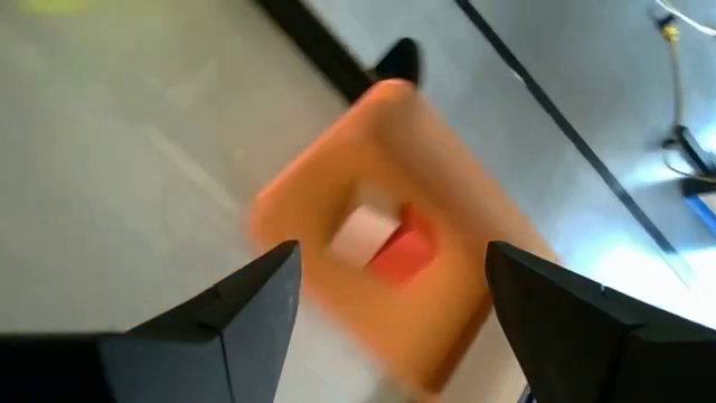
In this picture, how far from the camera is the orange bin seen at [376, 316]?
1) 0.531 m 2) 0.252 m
2) 0.252 m
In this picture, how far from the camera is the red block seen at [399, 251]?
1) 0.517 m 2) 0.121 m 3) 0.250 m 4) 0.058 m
3) 0.250 m
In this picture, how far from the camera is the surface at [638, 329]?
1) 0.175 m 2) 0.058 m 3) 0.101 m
2) 0.058 m
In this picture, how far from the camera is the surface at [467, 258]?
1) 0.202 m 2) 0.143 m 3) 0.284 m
3) 0.284 m
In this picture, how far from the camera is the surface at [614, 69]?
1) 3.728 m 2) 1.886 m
2) 1.886 m
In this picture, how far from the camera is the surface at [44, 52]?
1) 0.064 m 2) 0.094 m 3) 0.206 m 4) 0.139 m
3) 0.206 m
